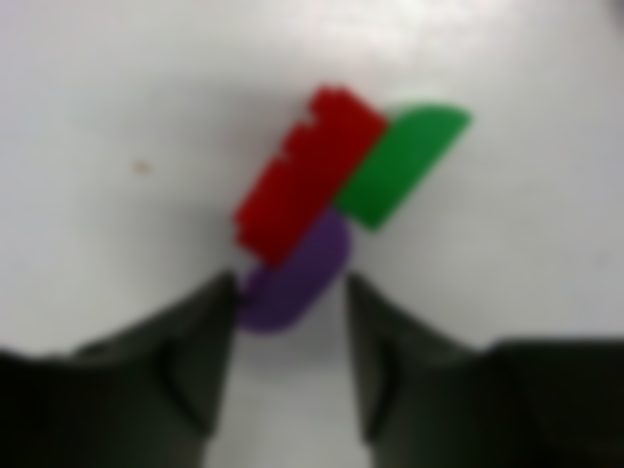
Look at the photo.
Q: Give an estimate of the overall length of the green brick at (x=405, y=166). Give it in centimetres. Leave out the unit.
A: 4.5
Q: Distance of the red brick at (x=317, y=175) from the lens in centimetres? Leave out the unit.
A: 12.4
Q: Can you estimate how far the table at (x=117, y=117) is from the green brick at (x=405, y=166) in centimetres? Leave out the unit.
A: 11.4
